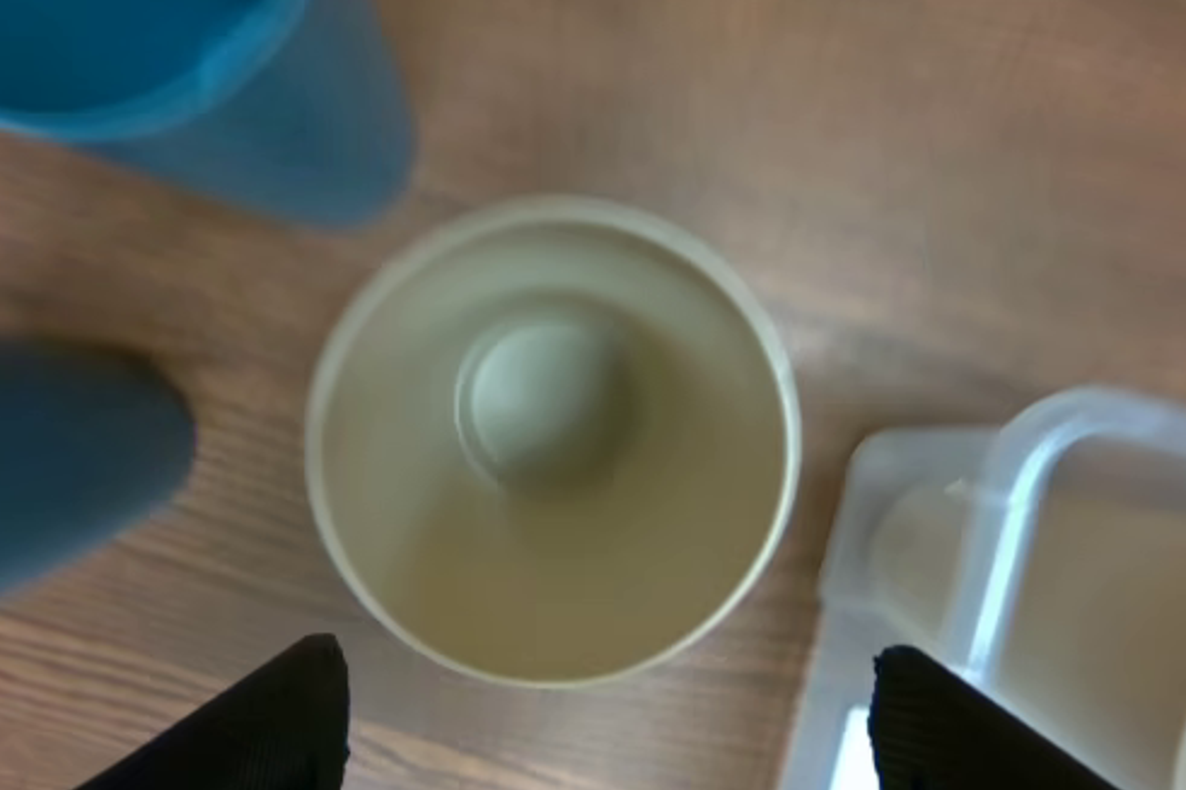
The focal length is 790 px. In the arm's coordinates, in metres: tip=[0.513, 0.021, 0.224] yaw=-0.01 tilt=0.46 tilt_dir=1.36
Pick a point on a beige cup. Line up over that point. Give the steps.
Beige cup: pixel (556, 421)
Spot straight below the gripper: (561, 484)
Gap right in the picture ≈ -0.001 m
Gap up in the picture ≈ 0.022 m
Picture right, in the arm's axes = (cos(yaw), sin(yaw)) = (cos(-0.01), sin(-0.01)) = (1.000, -0.010)
Picture up, in the arm's axes = (-sin(yaw), cos(yaw)) = (0.010, 1.000)
Move = gap right × picture right + gap up × picture up = -0.001 × (1.000, -0.010) + 0.022 × (0.010, 1.000) = (-0.001, 0.022) m
Goal = tip + move = (0.513, 0.021) + (-0.001, 0.022) = (0.512, 0.043) m
Length of the move = √((-0.001)² + 0.022²) = 0.022 m
Already lined up (within 0.02 m)? 0.022 ≥ 0.02, so no
